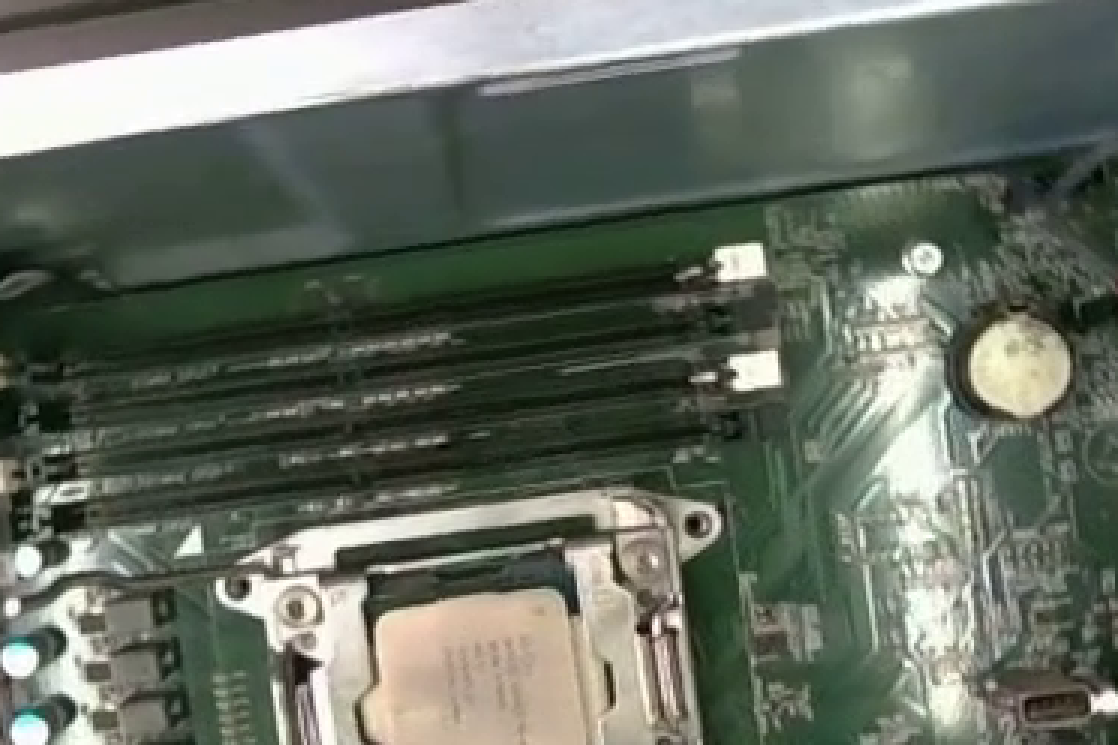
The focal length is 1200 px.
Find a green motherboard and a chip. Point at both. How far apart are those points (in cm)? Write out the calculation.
Green motherboard: pixel (945, 560), depth ≈ 23.9 cm
Chip: pixel (479, 704), depth ≈ 23.4 cm
Gap across the image ≈ 9.8 cm
Depth gap = 23.9 − 23.4 = 0.5 cm
Distance = √(gap across the image² + depth gap²) = √(9.8² + 0.5²) = 9.8 cm
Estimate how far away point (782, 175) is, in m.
0.22
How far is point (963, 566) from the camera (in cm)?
23.9
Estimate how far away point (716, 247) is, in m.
0.24
